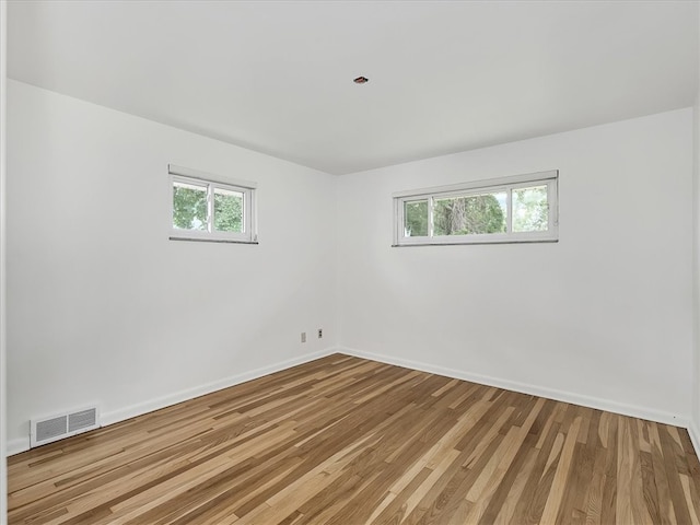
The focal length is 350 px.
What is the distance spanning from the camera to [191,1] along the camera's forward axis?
1.60m

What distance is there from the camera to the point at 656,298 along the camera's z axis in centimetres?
279

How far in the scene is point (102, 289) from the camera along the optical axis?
2.66 m

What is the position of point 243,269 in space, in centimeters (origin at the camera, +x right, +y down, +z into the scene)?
(-110, 7, 367)

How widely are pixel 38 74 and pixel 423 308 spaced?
3.75 metres

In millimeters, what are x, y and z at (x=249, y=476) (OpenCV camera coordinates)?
(-576, 1230, 2037)

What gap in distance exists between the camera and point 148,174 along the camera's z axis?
115 inches

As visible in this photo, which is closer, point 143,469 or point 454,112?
point 143,469

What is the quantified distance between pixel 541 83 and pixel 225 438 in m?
3.22

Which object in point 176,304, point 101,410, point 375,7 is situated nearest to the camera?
point 375,7

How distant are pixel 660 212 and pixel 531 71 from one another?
5.39 feet

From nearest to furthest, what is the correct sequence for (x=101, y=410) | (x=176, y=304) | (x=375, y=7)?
(x=375, y=7) → (x=101, y=410) → (x=176, y=304)

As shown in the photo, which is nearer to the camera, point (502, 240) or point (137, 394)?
point (137, 394)

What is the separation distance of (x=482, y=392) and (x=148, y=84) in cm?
369

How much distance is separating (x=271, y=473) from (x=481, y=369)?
2394 millimetres

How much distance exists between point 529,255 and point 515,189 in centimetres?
69

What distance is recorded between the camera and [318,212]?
458 cm

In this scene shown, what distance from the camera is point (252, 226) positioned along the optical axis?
3805 mm

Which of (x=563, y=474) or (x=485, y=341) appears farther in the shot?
(x=485, y=341)

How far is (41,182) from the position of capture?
94.1 inches

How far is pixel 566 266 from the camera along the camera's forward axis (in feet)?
10.4

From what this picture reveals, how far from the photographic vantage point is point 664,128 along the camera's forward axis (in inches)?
109

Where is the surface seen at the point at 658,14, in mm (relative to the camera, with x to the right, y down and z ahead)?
(1464, -1174, 1679)
